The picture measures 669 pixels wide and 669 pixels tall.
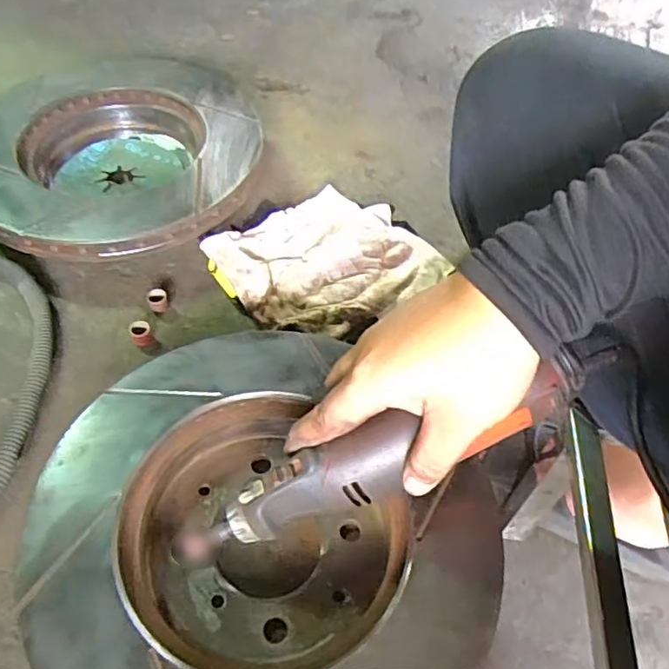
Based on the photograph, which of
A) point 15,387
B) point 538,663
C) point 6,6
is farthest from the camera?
point 6,6

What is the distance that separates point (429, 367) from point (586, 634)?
437mm

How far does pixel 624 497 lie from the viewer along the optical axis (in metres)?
0.545

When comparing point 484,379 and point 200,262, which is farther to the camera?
point 200,262

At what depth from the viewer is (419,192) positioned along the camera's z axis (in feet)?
1.875

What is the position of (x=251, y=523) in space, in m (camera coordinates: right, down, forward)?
(-0.044, 0.100, 0.316)

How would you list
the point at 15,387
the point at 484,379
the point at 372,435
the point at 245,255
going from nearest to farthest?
1. the point at 484,379
2. the point at 372,435
3. the point at 15,387
4. the point at 245,255

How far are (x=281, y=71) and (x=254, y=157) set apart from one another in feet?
0.707

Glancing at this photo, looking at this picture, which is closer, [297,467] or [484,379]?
[484,379]

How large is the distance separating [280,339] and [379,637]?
0.190 metres

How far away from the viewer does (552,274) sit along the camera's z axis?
10.07 inches

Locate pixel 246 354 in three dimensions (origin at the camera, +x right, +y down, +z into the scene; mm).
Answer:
(-57, 13, 390)

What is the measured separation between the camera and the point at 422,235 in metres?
0.535

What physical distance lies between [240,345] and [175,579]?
147mm

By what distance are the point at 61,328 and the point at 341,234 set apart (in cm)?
23.3

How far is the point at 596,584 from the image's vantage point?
37.9 centimetres

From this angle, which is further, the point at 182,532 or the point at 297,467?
the point at 182,532

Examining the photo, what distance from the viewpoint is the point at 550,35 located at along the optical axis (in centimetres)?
39.7

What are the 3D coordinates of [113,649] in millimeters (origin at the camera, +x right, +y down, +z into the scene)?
(-105, 150, 281)

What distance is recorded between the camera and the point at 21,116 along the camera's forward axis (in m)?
0.538

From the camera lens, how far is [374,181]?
575 millimetres

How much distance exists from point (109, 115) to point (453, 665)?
0.549 metres

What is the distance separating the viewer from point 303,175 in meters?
0.574
